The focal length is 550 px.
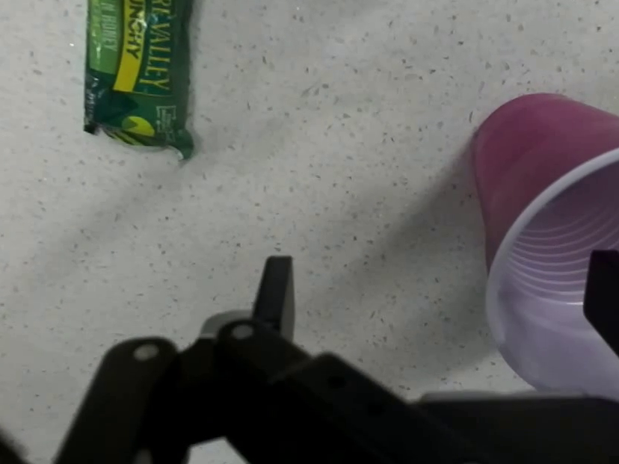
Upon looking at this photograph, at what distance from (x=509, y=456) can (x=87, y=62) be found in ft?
0.70

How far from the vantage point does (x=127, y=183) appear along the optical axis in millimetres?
278

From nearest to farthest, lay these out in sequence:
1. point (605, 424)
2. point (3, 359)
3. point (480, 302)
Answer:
1. point (605, 424)
2. point (480, 302)
3. point (3, 359)

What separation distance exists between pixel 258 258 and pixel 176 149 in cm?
7.1

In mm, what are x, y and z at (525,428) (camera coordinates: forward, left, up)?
(90, -36, -33)

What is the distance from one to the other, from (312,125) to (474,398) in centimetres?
17.9

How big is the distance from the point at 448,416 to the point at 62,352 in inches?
11.64

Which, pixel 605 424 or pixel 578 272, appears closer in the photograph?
pixel 605 424

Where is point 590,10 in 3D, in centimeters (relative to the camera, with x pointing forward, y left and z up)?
(22.4, -11.9, 9.4)

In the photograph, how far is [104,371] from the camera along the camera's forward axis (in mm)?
106

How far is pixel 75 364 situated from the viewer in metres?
0.34

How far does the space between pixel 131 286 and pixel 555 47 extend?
0.24 meters

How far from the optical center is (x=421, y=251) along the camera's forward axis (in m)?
0.28

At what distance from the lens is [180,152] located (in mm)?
260

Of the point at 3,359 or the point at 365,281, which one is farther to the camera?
the point at 3,359

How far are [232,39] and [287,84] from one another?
0.03 metres

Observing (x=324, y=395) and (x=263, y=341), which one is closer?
(x=324, y=395)

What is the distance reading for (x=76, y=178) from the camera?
0.28m

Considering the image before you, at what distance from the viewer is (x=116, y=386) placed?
0.331 ft

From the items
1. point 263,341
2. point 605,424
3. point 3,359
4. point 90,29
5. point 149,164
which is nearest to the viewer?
point 605,424

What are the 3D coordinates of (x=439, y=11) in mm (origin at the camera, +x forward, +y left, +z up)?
(229, -56, 94)

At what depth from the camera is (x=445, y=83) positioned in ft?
0.80

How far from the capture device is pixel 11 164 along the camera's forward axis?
0.915ft
